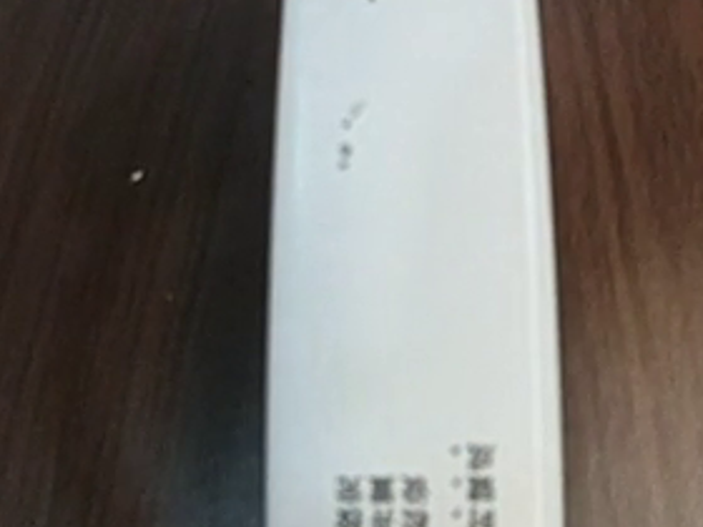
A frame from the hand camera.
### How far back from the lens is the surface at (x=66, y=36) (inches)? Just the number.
7.9

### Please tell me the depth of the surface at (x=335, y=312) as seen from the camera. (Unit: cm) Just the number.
8.4

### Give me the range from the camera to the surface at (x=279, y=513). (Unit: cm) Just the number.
7.9

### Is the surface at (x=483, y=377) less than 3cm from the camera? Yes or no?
no

